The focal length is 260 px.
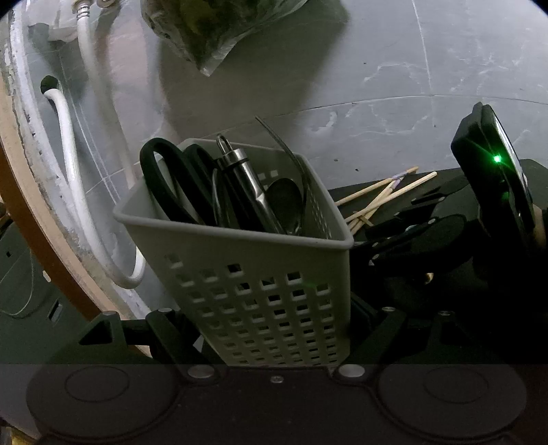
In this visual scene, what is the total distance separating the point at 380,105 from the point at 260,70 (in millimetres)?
191

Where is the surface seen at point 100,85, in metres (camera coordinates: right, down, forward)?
(-0.239, -0.201, 0.240)

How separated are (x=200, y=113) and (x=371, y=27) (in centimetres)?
29.7

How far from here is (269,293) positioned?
0.091 m

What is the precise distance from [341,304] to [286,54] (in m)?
0.352

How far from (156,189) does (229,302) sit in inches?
2.19

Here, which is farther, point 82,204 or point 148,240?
point 82,204

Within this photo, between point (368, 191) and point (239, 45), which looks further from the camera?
point (368, 191)

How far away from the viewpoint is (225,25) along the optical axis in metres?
0.183

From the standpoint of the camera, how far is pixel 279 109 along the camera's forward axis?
35.1 cm

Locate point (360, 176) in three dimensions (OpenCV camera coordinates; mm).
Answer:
(141, -96, 412)

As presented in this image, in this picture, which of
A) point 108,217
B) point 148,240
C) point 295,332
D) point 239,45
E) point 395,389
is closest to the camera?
point 395,389

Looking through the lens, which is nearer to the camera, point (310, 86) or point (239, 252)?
point (239, 252)

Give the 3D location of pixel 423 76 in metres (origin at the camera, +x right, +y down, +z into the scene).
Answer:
(0.235, -0.254, 0.304)

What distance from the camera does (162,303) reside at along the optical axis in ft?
1.781

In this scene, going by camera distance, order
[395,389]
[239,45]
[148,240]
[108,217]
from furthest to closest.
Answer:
1. [108,217]
2. [239,45]
3. [148,240]
4. [395,389]

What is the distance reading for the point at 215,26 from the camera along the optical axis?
18.0 centimetres

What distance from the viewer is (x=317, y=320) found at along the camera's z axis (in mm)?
99

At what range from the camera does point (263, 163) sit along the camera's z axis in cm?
17.0

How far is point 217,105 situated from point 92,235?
25.4cm

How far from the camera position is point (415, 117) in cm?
34.7

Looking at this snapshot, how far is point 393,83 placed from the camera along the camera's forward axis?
1.044 feet

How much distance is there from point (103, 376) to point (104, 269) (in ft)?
0.892
